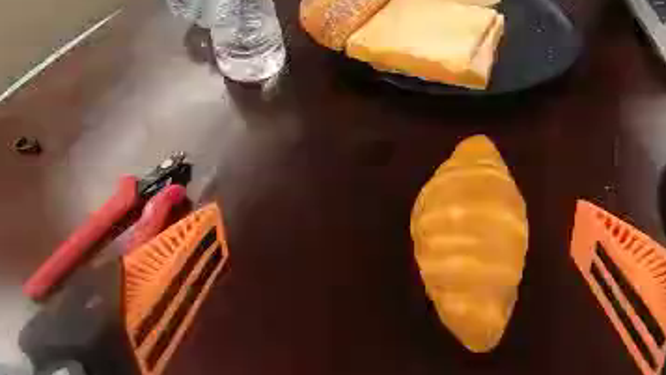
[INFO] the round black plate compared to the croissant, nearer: croissant
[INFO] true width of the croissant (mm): 60
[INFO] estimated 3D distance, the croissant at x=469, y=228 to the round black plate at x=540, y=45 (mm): 266
